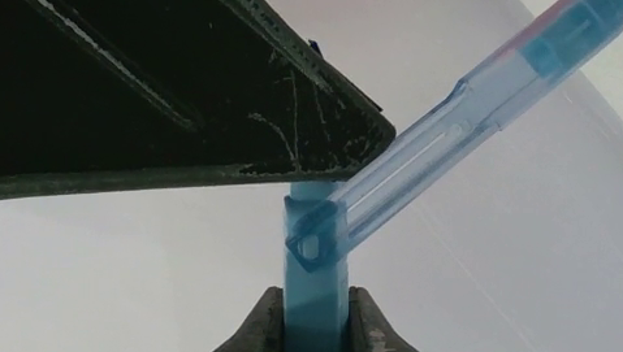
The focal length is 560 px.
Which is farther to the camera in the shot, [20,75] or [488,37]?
[488,37]

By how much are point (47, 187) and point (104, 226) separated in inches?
25.40

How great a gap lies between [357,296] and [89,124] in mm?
65

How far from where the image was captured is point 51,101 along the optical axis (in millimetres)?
96

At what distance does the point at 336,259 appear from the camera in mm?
110

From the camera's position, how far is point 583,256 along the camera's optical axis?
0.64 m

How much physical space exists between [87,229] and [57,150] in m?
0.66

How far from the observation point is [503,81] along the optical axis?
117mm

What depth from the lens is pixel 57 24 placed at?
0.311 ft

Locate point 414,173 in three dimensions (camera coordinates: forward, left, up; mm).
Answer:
(115, -21, 0)

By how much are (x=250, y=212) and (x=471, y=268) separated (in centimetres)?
27.2

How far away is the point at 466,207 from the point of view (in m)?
0.66

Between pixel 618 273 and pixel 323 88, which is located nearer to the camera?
pixel 323 88

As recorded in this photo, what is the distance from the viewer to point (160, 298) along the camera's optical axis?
2.274 feet

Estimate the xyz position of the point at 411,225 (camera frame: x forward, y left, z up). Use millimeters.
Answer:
(662, -119, -59)

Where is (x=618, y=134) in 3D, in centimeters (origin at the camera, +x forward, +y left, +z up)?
(63.3, -35.0, 4.7)

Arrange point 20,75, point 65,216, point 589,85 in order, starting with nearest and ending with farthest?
point 20,75 → point 589,85 → point 65,216

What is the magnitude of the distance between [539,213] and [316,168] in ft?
1.96

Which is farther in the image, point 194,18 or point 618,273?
point 618,273

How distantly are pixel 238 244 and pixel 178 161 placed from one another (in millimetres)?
590

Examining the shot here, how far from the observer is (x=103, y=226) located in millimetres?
705

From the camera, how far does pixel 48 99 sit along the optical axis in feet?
0.32

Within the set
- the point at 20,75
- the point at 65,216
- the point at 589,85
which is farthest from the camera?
the point at 65,216
